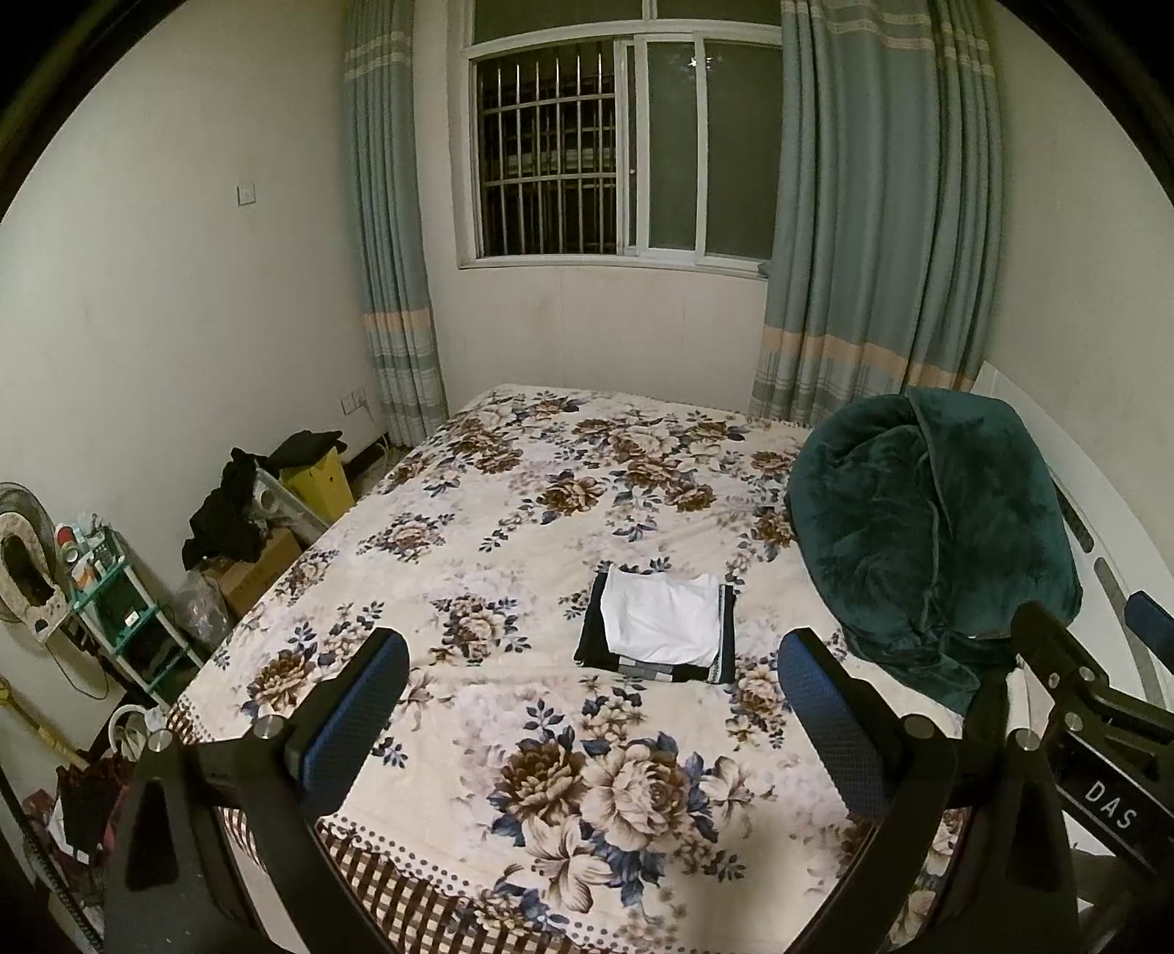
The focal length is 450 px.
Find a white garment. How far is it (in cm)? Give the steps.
Pixel: (662, 621)
Edges: (601, 612), (721, 622)
Size in pixels = sqrt((721 - 601)**2 + (622 - 612)**2) = 120 px
True size ~ 22.6 cm
Distance = focal length * true size / size in pixels = 450 * 22.6 / 120 = 84.8 cm
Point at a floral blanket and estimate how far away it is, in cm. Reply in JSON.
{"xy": [532, 803], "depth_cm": 56.0}
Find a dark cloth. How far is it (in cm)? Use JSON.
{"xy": [593, 650], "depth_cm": 78.1}
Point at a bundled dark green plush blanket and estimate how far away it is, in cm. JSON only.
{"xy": [927, 521], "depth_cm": 77.1}
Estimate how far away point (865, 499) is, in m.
0.846
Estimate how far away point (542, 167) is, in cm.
152.2
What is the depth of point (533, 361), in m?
1.891
